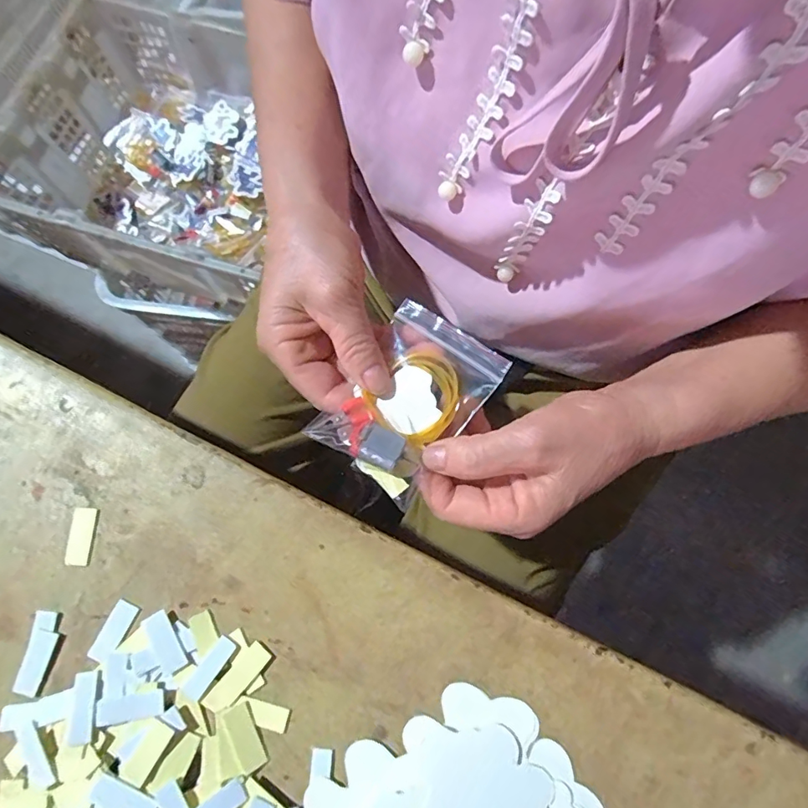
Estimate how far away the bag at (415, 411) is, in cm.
26.3
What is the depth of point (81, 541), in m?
0.241
